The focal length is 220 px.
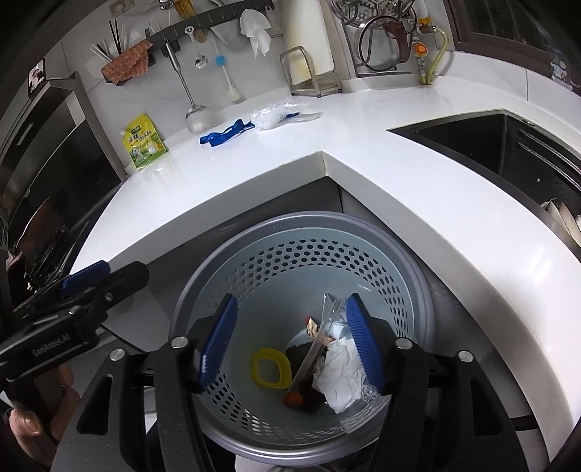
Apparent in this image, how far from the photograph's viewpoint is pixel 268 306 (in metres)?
0.35

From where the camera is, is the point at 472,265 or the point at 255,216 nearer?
the point at 472,265

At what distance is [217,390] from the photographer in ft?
0.67

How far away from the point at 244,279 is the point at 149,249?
139mm

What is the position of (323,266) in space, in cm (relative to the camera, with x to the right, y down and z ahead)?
(4.6, 2.6, 31.6)

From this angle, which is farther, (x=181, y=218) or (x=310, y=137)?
(x=310, y=137)

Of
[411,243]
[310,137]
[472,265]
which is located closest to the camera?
[472,265]

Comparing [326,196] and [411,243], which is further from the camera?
[326,196]

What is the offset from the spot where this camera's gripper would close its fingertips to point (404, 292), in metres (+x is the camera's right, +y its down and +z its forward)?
(0.106, 0.006, 0.061)

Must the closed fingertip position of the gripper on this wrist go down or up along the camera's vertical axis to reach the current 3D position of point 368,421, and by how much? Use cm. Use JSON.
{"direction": "down", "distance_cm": 8.2}

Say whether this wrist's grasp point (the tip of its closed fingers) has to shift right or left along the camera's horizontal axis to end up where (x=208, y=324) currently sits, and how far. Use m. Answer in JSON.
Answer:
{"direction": "left", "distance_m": 0.037}

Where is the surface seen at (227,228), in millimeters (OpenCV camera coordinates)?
(-81, -24, 273)

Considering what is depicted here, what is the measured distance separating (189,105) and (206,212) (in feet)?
2.00

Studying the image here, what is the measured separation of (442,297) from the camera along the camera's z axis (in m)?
0.15

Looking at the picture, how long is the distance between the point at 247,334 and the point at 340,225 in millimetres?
222

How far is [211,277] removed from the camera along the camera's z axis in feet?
0.89

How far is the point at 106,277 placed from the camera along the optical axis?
0.337 feet

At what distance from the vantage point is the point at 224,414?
0.17 meters

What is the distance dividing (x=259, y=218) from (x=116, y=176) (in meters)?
0.66

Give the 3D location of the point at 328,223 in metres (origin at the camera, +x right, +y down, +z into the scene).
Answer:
(0.043, -0.029, 0.259)

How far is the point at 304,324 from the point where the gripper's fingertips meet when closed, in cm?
31.5

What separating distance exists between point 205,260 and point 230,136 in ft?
0.94

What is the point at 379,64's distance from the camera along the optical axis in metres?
0.43

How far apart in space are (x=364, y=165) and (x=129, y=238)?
30.0cm

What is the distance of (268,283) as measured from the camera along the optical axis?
334mm

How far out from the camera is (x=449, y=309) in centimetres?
14.5

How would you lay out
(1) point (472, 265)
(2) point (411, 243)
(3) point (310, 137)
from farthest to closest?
(3) point (310, 137) → (2) point (411, 243) → (1) point (472, 265)
